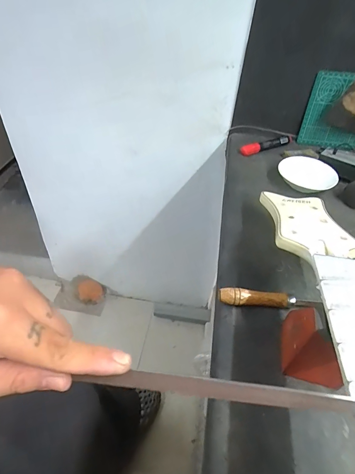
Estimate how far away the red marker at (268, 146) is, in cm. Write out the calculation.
Edges: (239, 152), (290, 137)
Physical span across the view ~ 11.6 cm
Apparent span = sqrt((290 - 239)**2 + (152 - 137)**2) = 53 px
Focal length ~ 300 px
Depth = focal length * physical span / apparent span = 300 * 11.6 / 53 = 65.7 cm
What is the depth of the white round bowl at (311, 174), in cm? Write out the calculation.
Edges: (279, 174), (337, 174)
Physical span across the view ~ 10.9 cm
Apparent span = 337 - 279 = 58 px
Depth = focal length * physical span / apparent span = 300 * 10.9 / 58 = 56.4 cm
